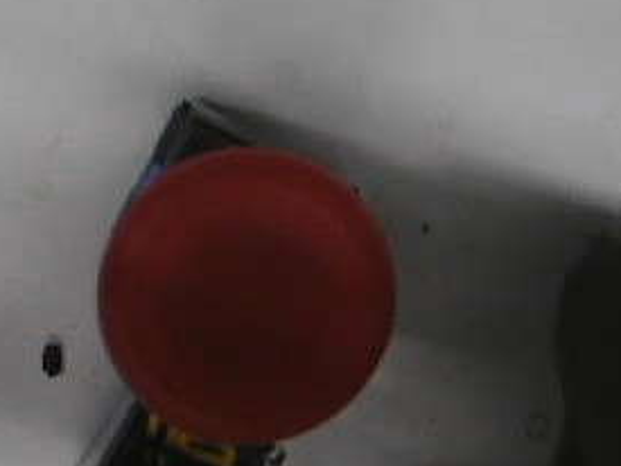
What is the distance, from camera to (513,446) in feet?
0.75

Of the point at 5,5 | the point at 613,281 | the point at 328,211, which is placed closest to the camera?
the point at 613,281

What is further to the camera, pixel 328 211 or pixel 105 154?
pixel 105 154

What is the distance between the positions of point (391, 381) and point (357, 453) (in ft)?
0.05

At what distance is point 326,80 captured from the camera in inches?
8.39

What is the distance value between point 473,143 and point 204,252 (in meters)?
0.09

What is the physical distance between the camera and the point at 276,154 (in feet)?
0.47

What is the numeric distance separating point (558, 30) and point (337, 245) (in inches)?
3.72

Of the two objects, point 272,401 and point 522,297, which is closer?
point 272,401

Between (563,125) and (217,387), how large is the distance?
104mm

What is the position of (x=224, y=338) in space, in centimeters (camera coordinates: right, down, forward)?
(-1.1, 1.3, 14.4)

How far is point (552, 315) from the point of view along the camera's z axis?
226 mm

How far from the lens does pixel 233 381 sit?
0.475 ft

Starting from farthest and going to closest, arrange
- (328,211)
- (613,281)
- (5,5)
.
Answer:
(5,5)
(328,211)
(613,281)

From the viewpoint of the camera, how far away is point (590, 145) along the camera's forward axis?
0.721ft

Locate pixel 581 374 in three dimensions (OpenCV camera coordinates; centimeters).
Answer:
(2.7, 1.4, 11.9)

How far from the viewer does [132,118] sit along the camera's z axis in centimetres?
21.2

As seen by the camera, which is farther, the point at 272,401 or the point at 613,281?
the point at 272,401

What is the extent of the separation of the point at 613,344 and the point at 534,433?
122 mm

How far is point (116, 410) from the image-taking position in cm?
21.7

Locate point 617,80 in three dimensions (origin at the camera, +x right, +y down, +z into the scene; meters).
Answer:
(0.060, -0.030, 0.218)

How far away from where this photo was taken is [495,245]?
0.22 meters
